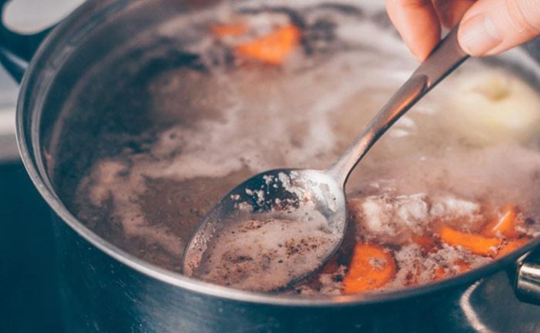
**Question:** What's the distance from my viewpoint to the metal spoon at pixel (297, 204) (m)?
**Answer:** It's roughly 0.406 m from the lens.

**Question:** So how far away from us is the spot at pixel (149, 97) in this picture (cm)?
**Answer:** The depth is 47.3 cm.

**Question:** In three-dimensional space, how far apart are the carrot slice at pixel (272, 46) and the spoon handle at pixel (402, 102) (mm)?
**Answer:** About 115 mm apart.

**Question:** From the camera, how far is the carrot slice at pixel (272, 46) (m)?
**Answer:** It's about 0.499 m away.

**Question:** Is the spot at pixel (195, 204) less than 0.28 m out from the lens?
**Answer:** No.

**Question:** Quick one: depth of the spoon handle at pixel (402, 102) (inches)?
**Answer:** It's about 15.8 in away.

